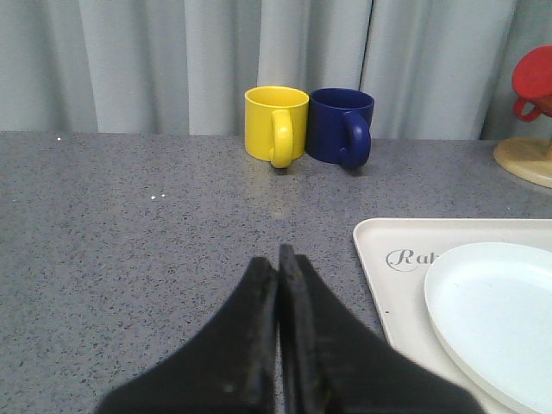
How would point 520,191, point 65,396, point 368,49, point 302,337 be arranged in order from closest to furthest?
1. point 302,337
2. point 65,396
3. point 520,191
4. point 368,49

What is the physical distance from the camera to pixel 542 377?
30.5 centimetres

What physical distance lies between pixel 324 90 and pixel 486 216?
10.97 inches

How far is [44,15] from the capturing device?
596mm

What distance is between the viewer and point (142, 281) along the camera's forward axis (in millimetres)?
374

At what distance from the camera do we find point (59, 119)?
671 millimetres

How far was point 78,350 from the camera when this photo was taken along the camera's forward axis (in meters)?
0.311

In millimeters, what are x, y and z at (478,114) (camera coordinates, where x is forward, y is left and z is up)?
(664, -314, 115)

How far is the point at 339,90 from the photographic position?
0.625 meters

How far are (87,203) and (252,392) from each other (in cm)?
46.7

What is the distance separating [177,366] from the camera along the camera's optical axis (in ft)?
0.219

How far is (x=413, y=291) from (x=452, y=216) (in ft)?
0.492

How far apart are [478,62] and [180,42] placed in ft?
1.411

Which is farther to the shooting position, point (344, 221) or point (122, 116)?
point (122, 116)

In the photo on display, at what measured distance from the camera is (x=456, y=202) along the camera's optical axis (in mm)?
516

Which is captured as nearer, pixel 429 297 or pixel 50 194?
pixel 429 297

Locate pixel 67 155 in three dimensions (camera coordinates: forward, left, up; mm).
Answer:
(579, 284, 44)

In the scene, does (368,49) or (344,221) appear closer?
(344,221)

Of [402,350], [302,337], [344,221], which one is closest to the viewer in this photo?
[302,337]

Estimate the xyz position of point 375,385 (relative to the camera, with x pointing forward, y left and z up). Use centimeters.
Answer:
(6.1, -1.4, -2.8)

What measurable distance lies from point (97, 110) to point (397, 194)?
1.468 ft

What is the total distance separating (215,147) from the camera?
2.034ft

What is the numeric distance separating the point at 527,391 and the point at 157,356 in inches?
10.29
